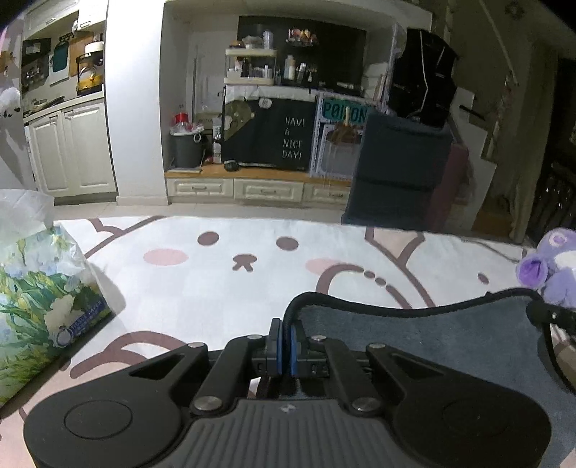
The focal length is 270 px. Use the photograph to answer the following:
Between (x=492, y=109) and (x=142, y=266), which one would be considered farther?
(x=492, y=109)

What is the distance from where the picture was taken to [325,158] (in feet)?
5.53

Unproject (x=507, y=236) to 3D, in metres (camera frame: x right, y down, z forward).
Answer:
(2.255, -0.271, 2.061)

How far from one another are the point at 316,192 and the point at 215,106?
1068mm

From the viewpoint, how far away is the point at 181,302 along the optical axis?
21.6cm

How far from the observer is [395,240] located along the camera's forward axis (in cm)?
32.5

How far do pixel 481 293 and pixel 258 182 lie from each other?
1.66m

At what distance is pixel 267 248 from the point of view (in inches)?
11.22

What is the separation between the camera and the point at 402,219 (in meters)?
1.01

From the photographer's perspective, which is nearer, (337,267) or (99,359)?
(99,359)

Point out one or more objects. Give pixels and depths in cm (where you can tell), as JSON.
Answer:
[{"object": "grey towel", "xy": [414, 345], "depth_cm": 18.3}, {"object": "cartoon-print counter", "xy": [215, 281], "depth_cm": 24.1}, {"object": "tissue pack", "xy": [39, 299]}]

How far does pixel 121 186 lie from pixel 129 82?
0.79 metres

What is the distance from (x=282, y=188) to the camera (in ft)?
5.89

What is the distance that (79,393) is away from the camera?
0.167ft

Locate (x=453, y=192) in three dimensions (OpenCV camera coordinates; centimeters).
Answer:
(119.3, -50.0, 161.0)

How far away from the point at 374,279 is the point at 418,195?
0.87m

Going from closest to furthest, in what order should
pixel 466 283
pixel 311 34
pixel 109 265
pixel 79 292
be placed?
pixel 79 292, pixel 109 265, pixel 466 283, pixel 311 34

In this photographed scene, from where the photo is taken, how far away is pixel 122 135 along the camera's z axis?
145.6 centimetres
